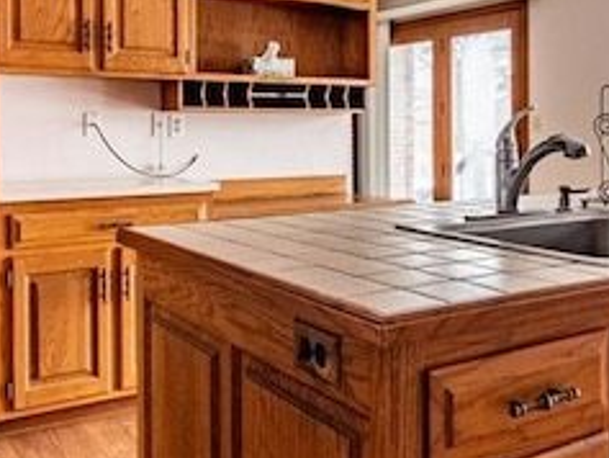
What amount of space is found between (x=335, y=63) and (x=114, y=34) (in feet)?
4.58

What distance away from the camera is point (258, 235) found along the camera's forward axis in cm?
171

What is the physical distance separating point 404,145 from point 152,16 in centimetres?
399

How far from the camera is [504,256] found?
4.70 feet

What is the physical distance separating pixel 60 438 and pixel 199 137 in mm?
1504

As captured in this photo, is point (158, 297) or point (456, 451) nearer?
point (456, 451)

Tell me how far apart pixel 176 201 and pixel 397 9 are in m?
4.02

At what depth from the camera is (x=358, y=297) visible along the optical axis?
112 cm

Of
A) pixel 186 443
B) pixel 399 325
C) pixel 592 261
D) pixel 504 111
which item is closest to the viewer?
pixel 399 325

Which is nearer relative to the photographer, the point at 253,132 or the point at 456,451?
the point at 456,451

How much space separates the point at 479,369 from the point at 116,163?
2809mm

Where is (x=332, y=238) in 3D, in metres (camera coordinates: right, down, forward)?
(0.06, 0.01, 1.68)

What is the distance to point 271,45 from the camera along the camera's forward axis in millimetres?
3959

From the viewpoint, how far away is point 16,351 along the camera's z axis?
123 inches

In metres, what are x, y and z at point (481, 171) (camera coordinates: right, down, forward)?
(1.46, -0.49, 6.34)

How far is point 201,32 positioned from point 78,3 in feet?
2.71

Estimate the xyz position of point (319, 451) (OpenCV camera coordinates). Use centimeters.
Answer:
(3, 32, 120)

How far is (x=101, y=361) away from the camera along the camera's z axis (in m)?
3.30

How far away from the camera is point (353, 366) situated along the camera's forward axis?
3.62 feet

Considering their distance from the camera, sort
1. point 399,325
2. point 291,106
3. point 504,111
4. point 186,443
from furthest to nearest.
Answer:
point 504,111 > point 291,106 > point 186,443 > point 399,325

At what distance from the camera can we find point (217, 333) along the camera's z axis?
57.9 inches

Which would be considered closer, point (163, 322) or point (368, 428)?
point (368, 428)

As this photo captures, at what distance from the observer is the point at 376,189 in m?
7.26
